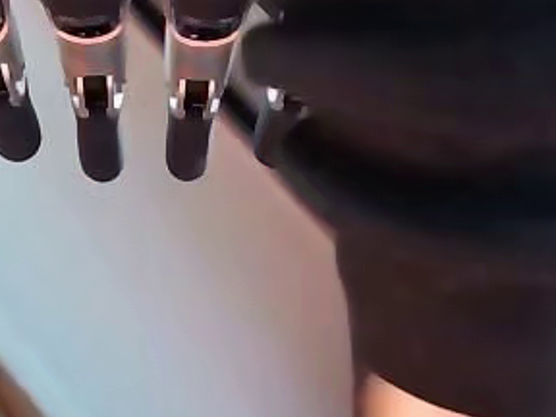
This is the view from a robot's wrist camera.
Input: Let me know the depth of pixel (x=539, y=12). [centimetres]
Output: 7.2 centimetres, roughly.
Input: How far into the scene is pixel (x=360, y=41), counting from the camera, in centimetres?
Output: Looks like 7.9 centimetres.
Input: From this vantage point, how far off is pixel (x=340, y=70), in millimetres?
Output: About 81 millimetres from the camera.
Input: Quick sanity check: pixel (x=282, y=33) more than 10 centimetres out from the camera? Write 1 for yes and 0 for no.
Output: 0
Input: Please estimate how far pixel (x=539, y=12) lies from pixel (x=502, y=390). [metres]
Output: I get 0.074 metres.
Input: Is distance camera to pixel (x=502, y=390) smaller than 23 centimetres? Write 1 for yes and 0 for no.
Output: 1
